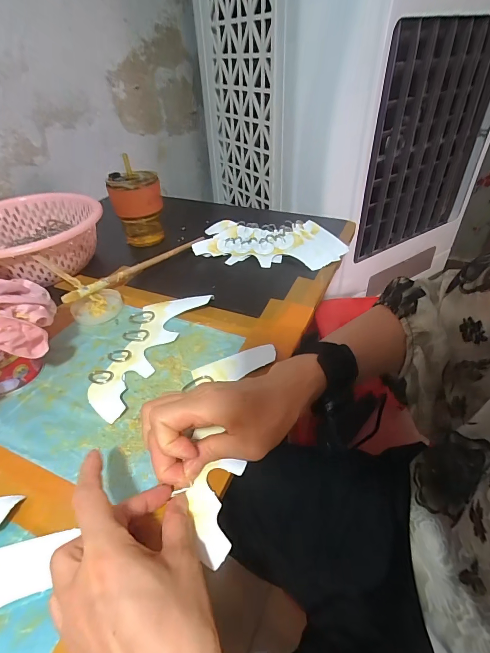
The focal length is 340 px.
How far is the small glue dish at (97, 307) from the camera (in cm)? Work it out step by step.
Edges: (74, 318), (122, 298)
Real size: about 7.2 cm
Size in pixels = sqrt((122 - 74)^2 + (318 - 298)^2) = 52 px
Distance = focal length * real size / size in pixels = 340 * 7.2 / 52 = 47.1 cm
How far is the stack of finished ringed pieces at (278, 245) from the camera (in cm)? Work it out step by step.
Edges: (195, 241), (348, 250)
Real size: about 26.4 cm
Size in pixels = sqrt((348 - 195)^2 + (250 - 241)^2) = 153 px
Distance = focal length * real size / size in pixels = 340 * 26.4 / 153 = 58.7 cm
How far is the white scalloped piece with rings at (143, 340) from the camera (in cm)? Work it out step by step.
Edges: (208, 294), (109, 424)
Real size: about 19.8 cm
Size in pixels = sqrt((208 - 109)^2 + (424 - 294)^2) = 163 px
Distance = focal length * real size / size in pixels = 340 * 19.8 / 163 = 41.3 cm
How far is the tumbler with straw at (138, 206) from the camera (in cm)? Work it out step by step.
Edges: (124, 153), (139, 247)
Real size: about 16.9 cm
Size in pixels = sqrt((139 - 124)^2 + (247 - 153)^2) = 95 px
Distance = focal length * real size / size in pixels = 340 * 16.9 / 95 = 60.5 cm
